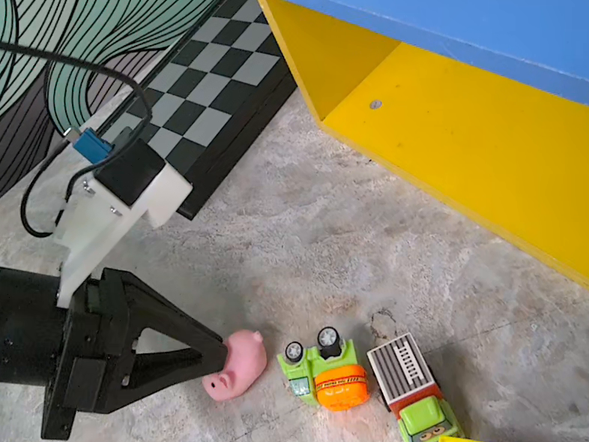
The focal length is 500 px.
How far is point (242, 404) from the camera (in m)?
0.320
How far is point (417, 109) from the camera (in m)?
0.381
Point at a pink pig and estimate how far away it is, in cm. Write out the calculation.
Position in the image: (244, 368)
Opposite edges: (217, 400), (259, 332)
Size in the image = √((259 - 217)² + (400 - 332)²) = 80 px
Physical size ≈ 4.8 cm
Depth = focal length × physical size / size in the image = 500 × 4.8 / 80 = 30.0 cm
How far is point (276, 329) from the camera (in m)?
0.340
